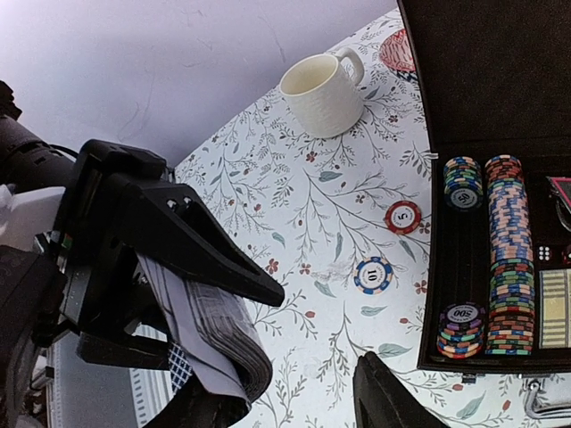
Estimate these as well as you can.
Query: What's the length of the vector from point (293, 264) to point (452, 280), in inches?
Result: 7.1
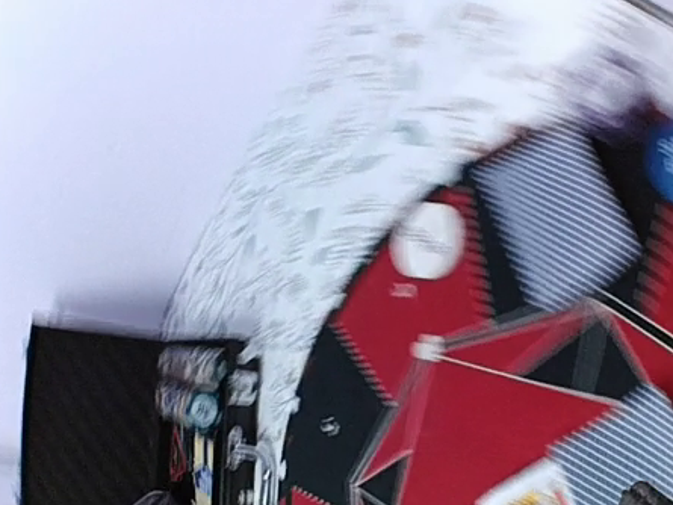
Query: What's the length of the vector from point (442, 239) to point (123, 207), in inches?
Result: 17.8
